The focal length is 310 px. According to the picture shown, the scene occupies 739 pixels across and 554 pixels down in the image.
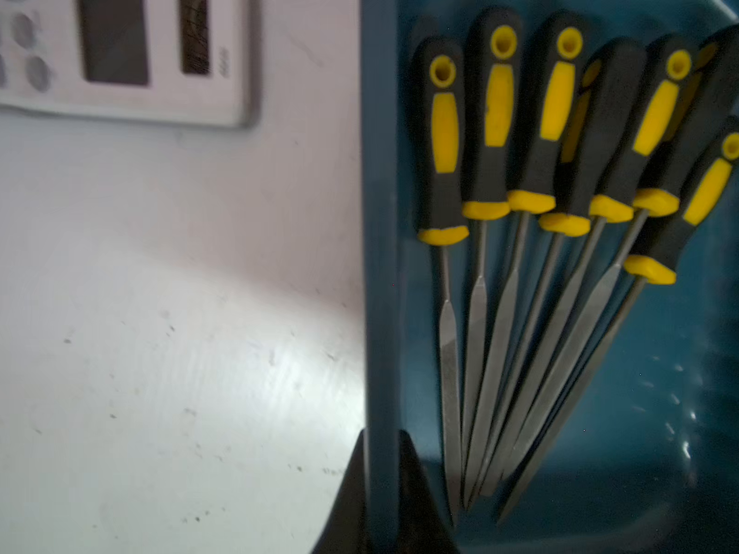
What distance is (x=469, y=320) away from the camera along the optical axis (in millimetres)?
122

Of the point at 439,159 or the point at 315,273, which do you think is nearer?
the point at 439,159

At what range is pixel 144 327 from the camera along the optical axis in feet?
0.448

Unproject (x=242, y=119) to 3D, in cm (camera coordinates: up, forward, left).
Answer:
(5.3, 11.2, 4.5)

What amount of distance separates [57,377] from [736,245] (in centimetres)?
29.1

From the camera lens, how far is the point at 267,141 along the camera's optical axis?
0.122m

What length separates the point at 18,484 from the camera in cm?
15.1

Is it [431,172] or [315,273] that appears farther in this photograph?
[315,273]

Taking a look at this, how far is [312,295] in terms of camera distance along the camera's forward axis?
0.441 ft

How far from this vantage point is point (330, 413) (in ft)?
0.477

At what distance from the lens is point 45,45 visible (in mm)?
107

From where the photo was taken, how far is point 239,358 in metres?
0.140

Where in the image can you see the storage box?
(380, 240)

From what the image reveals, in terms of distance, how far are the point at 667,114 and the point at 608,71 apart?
0.084 ft

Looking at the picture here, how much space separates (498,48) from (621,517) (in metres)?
0.196

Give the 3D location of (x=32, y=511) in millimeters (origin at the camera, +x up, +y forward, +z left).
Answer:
(-104, 154, 160)

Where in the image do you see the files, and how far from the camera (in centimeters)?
(500, 335), 12.3 centimeters

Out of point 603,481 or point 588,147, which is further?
point 603,481

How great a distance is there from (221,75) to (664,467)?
0.241 metres

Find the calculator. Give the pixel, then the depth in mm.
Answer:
(94, 61), 107 mm
